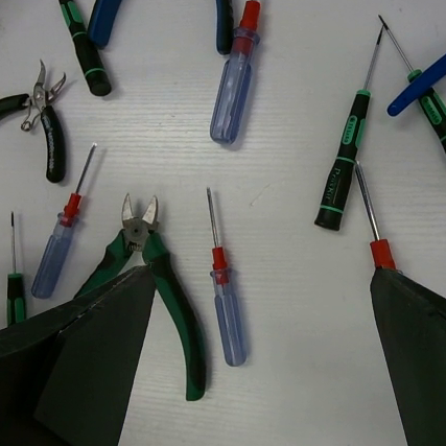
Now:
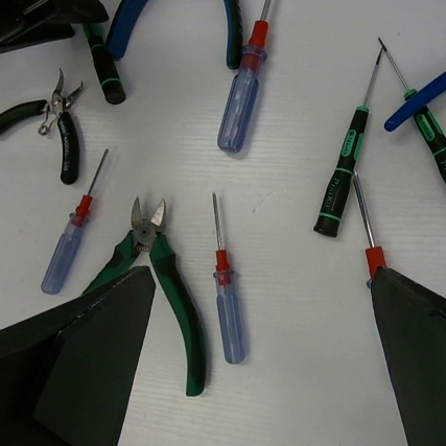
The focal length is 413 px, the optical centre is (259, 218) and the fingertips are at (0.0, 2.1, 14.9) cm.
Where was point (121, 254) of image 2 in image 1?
[113, 254]
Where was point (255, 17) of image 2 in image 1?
out of view
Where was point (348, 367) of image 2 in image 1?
[353, 366]
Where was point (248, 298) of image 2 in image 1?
[247, 296]
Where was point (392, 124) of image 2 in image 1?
[395, 108]
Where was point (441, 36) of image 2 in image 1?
out of view
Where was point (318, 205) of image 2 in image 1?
[319, 197]
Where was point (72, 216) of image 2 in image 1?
[60, 216]
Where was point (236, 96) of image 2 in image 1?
[228, 83]
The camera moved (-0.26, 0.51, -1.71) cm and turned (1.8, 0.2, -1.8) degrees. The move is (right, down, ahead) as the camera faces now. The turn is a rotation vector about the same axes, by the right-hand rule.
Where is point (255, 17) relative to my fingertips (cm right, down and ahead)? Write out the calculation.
Match in image 1: out of view, so can't triangulate
Depth ≈ 32.4 cm
Right of the camera ≈ -0.3 cm
Down from the camera ≈ -16.0 cm
From the fingertips = (right, down, depth) − fingertips = (-0.3, -16.0, 32.4) − (0.0, 2.1, 14.9) = (-0.3, -18.1, 17.5) cm
Between the fingers? no
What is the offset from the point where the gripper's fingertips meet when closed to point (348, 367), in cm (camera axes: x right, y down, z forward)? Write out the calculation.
Match in image 1: (353, 366)
Lens distortion: small
With the camera's turn undone = (353, 366) rotated by (-1.8, -0.2, 1.8) degrees = (348, 384)
Parallax in y = 384 − 367 = 17 px
Pixels from centre = 384 − 218 = 166 px
Depth = (focal length × move down − pixels from centre × move ahead) ÷ parallax = (413 × 0.51 − 166 × (-1.71)) ÷ 17 = (210.63 − (-283.86)) ÷ 17 = 494.49 ÷ 17 = 29.1 cm
Right of the camera = (x − centre x) × depth ÷ focal length = (348 − 259) × 29.1 ÷ 413 = 6.3 cm
Down from the camera = (y − centre y) × depth ÷ focal length = (367 − 218) × 29.1 ÷ 413 = 10.5 cm
From the fingertips = (right, down, depth) − fingertips = (6.3, 10.5, 29.1) − (0.0, 2.1, 14.9) = (6.3, 8.4, 14.2) cm
Between the fingers? no
